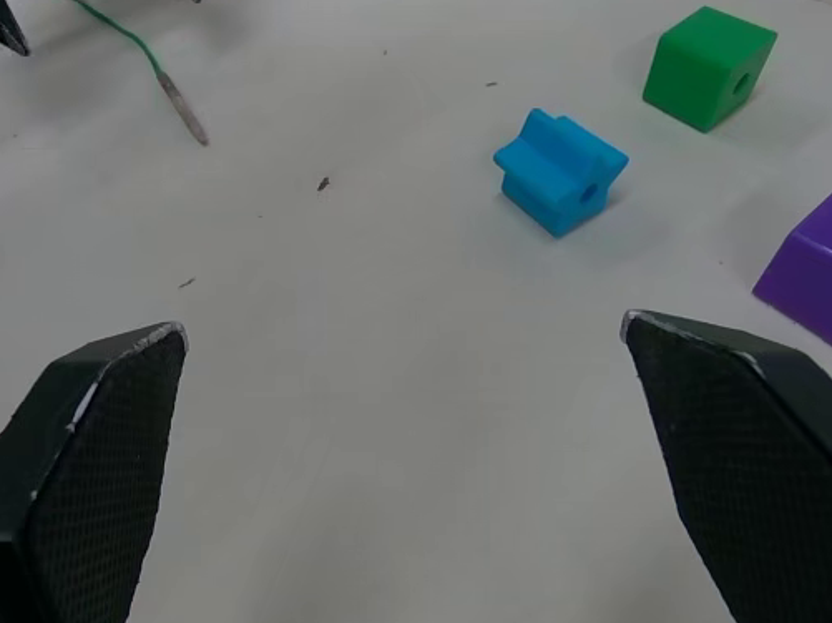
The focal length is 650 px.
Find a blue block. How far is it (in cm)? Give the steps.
Pixel: (563, 170)
Edge pixels: (521, 136), (604, 208)
Size in the image = √((604 - 521)² + (208 - 136)²) = 110 px
Actual size ≈ 3.6 cm
Depth = focal length × actual size / size in the image = 650 × 3.6 / 110 = 21.3 cm
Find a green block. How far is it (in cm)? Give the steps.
Pixel: (711, 58)
Edge pixels: (680, 120), (729, 15)
Size in the image = √((729 - 680)² + (120 - 15)²) = 116 px
Actual size ≈ 4.0 cm
Depth = focal length × actual size / size in the image = 650 × 4.0 / 116 = 22.4 cm
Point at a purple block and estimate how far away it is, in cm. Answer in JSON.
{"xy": [817, 279], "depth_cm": 17.5}
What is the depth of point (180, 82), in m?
0.290
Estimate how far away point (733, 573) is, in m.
0.076
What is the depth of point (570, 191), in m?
0.202
